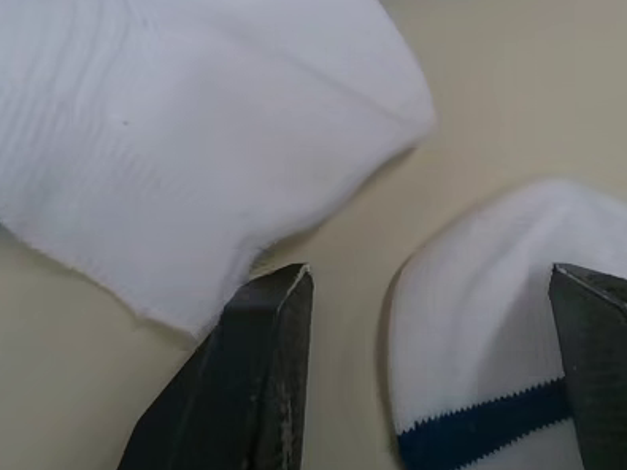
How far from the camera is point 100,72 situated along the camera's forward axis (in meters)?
0.092

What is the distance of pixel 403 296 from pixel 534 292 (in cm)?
2.2

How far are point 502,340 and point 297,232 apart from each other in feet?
0.126

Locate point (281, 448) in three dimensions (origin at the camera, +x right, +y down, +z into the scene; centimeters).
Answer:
(-0.3, 2.4, 7.1)

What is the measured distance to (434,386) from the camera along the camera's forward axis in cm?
9.5

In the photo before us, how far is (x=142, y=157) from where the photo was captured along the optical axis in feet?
0.296

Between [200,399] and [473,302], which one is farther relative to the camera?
[473,302]

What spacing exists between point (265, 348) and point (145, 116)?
4.0 centimetres

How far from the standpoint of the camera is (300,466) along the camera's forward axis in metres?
0.092

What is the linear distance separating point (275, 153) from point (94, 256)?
0.101ft

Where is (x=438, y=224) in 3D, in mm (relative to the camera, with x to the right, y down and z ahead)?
(23, -2, 112)

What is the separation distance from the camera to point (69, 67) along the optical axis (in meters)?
0.090

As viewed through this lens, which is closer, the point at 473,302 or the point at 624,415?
the point at 624,415

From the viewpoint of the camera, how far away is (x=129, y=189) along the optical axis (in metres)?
0.090

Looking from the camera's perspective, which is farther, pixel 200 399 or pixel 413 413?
pixel 413 413

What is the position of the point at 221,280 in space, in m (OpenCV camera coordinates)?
(-0.013, 0.007, 0.094)

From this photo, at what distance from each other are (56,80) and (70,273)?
0.094 ft

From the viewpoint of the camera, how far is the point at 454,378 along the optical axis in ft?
0.312

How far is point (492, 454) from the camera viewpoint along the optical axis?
9.0cm

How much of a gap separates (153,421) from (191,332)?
26mm

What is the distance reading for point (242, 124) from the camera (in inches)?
3.87
